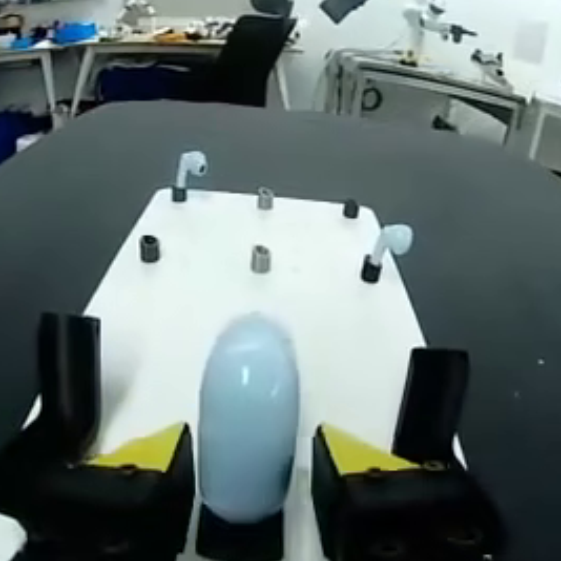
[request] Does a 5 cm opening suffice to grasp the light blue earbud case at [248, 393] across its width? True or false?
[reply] True.
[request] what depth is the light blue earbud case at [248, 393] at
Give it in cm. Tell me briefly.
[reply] Estimated at 8.9 cm.
